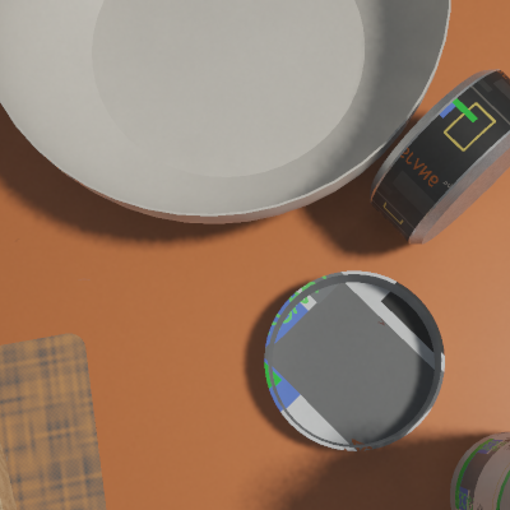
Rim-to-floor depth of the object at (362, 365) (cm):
1.6
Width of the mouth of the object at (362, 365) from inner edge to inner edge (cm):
8.4
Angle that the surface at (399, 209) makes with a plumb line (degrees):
18
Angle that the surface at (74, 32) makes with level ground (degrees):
31
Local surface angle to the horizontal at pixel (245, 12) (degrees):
0
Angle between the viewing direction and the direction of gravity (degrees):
15
